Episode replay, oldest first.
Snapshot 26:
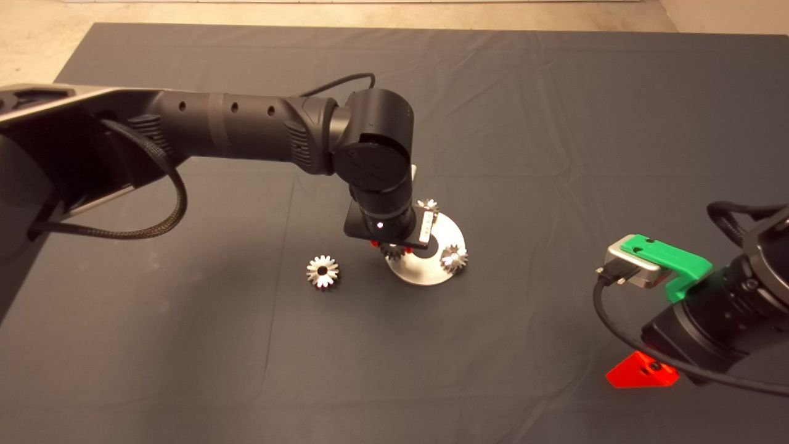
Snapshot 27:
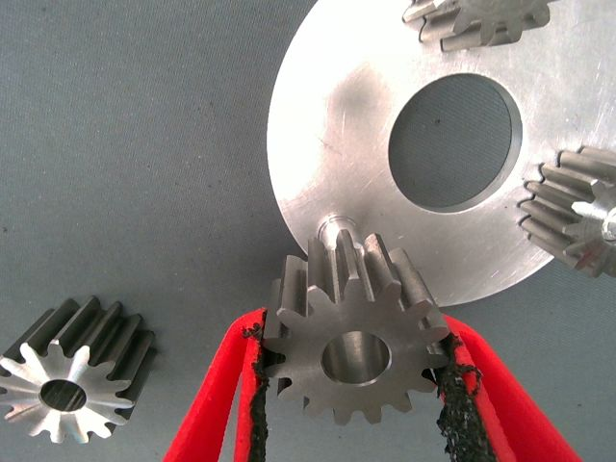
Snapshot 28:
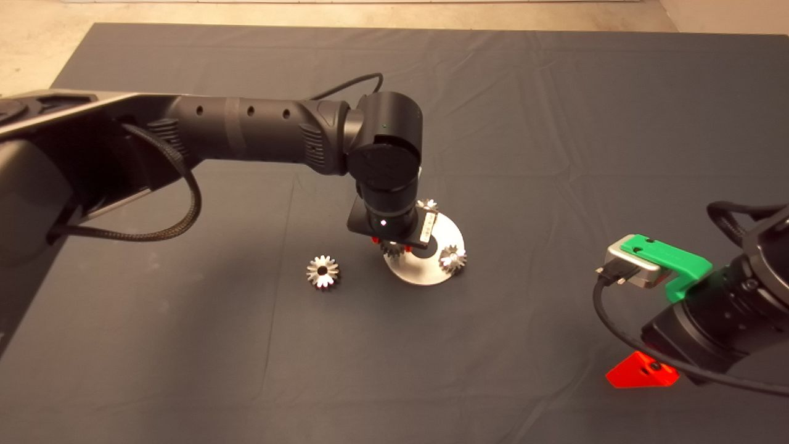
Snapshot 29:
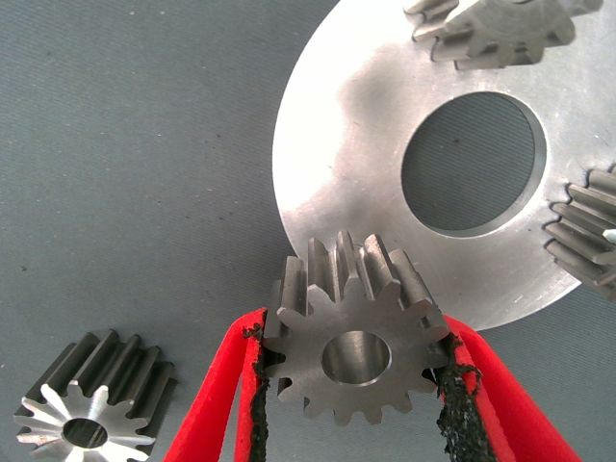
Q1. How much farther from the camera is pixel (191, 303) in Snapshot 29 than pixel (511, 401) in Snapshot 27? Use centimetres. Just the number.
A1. 8.5

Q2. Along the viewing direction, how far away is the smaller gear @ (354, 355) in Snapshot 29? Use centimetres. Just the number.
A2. 9.2

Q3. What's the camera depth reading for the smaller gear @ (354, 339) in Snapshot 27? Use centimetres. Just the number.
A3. 9.2

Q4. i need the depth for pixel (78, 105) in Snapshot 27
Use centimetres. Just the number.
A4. 12.9

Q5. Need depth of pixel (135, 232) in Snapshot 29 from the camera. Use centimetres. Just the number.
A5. 14.2

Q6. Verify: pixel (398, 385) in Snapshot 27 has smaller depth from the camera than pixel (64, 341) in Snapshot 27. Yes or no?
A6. yes

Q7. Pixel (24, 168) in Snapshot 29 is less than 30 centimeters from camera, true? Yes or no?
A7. yes

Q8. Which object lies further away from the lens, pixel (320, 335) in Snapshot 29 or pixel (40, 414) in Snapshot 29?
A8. pixel (40, 414) in Snapshot 29

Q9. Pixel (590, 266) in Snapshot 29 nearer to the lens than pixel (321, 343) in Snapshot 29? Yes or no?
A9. no

